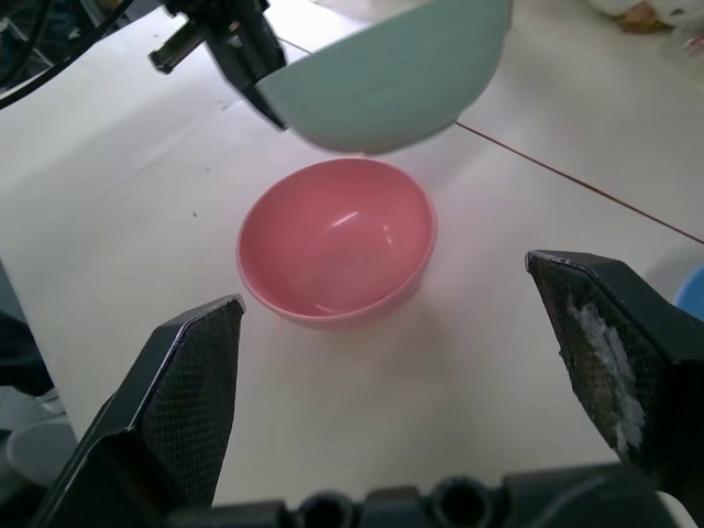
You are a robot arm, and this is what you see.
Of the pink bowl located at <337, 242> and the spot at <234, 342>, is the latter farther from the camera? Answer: no
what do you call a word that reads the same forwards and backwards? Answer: a palindrome
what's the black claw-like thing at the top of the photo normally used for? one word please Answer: gripping
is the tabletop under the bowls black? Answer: no, it's white
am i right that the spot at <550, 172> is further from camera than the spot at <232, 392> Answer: yes
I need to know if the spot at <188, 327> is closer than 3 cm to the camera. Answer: no
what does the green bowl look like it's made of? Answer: probably plastic
